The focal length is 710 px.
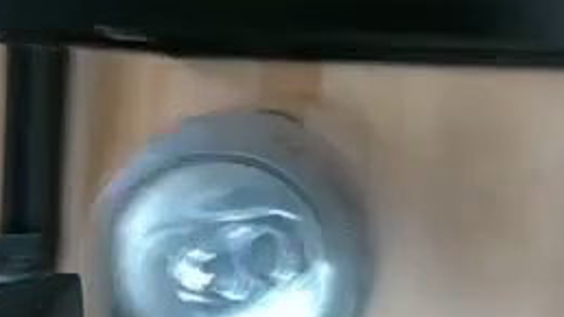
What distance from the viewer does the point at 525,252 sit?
0.849 feet

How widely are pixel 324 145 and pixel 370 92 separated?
25mm

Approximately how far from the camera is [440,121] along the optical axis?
25.7 centimetres

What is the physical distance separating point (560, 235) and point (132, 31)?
211 mm

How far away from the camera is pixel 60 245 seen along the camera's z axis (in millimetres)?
275

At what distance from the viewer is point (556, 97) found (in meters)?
0.250

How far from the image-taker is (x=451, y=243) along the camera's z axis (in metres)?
0.262

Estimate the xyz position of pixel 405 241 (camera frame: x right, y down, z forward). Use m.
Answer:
(0.046, 0.031, 0.264)

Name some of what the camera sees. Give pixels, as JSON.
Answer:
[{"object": "can", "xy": [232, 280]}]

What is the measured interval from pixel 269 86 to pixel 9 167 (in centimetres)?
10.4

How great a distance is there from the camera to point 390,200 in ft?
0.864

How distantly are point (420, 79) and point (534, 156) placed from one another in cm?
4.8

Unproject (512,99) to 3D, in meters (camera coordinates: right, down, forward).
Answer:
(0.081, -0.021, 0.253)

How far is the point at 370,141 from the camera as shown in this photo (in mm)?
261

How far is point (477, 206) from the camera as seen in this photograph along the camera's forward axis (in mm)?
259
